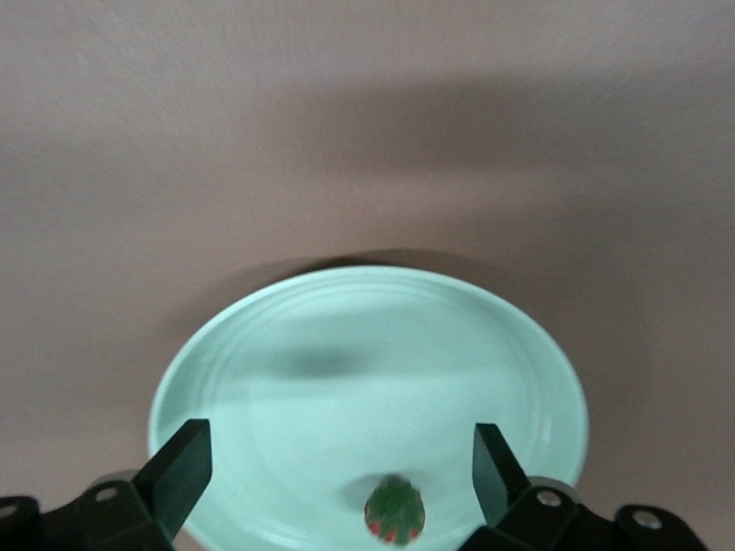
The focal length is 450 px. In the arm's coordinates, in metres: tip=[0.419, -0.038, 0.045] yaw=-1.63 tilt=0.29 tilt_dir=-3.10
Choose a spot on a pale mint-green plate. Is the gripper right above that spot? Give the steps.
Pale mint-green plate: at (342, 378)
Where the gripper would land: (345, 371)
Error right in the image ~ -0.002 m
Error up in the image ~ -0.003 m
Image right, in the arm's axes = (cos(yaw), sin(yaw)) = (cos(-1.63), sin(-1.63)) = (-0.059, -0.998)
Image up, in the arm's axes = (-sin(yaw), cos(yaw)) = (0.998, -0.059)
Move = error right * image right + error up * image up = -0.002 * (-0.059, -0.998) + (-0.003) * (0.998, -0.059) = (-0.003, 0.002) m
Goal = tip + move = (0.419, -0.038) + (-0.003, 0.002) = (0.416, -0.036) m
Length of the move = sqrt((-0.003)**2 + 0.002**2) = 0.004 m
Lined up (within 0.02 m)? 0.004 < 0.02, so yes
